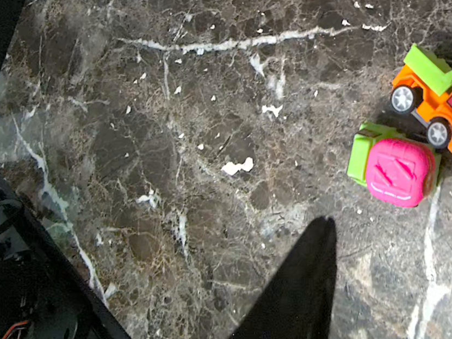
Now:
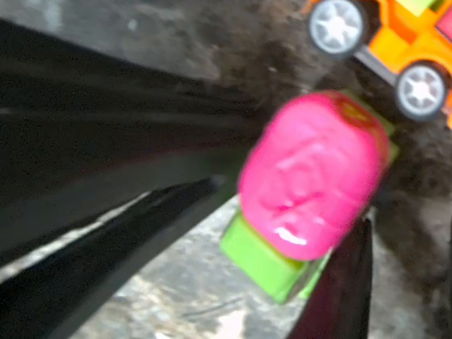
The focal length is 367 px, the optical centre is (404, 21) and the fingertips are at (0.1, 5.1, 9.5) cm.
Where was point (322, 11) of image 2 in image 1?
[397, 92]
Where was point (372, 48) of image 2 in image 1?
[418, 110]
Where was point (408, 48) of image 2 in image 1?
[433, 111]
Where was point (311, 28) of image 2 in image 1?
[392, 99]
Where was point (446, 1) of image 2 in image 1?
out of view
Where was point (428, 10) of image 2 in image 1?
[444, 93]
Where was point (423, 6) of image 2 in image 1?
[442, 92]
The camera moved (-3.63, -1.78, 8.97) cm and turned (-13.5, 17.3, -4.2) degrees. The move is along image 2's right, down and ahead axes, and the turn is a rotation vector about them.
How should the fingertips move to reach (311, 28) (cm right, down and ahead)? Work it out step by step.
Same point in image 1: (392, 99)
Lens distortion: small, but non-square pixels can throw off triangulation
Estimated depth ≈ 7.8 cm
Right of the camera = (x - centre x) × depth / focal length = (311 - 404) × 7.8 / 367 = -2.0 cm
Down from the camera = (y - centre y) × depth / focal length = (28 - 21) × 7.8 / 367 = 0.1 cm
From the fingertips = (right, down, depth) - fingertips = (-2.0, 0.1, 7.8) - (0.1, 5.1, 9.5) = (-2.1, -5.0, -1.7) cm
If I closed now, would that point be between the fingertips? no
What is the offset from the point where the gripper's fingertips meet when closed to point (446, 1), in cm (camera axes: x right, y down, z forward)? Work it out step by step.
Same point in image 1: out of view, so can't triangulate
Estimated depth ≈ 8.0 cm
Right of the camera = (x - centre x) × depth / focal length = (446 - 404) × 8.0 / 367 = 0.9 cm
Down from the camera = (y - centre y) × depth / focal length = (1 - 21) × 8.0 / 367 = -0.4 cm
From the fingertips = (right, down, depth) - fingertips = (0.9, -0.4, 8.0) - (0.1, 5.1, 9.5) = (0.8, -5.5, -1.5) cm
If I closed now, would that point be between the fingertips? no
